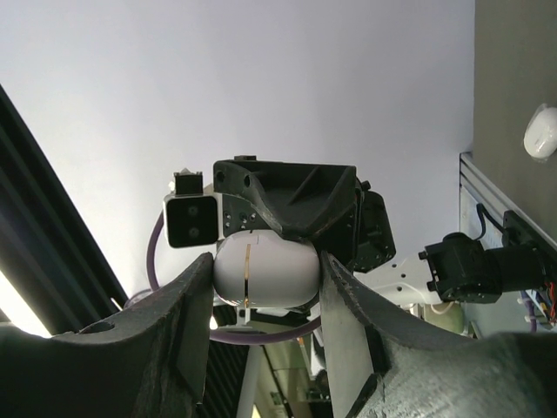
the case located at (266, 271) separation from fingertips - 1.4cm
